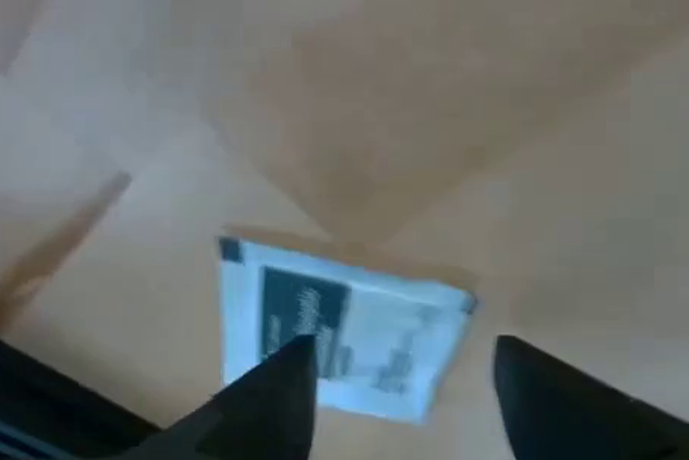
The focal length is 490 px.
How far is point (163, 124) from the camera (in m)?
0.086
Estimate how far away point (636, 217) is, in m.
0.087
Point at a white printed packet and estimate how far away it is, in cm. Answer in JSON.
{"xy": [386, 320], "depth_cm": 11.1}
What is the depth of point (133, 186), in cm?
9.7
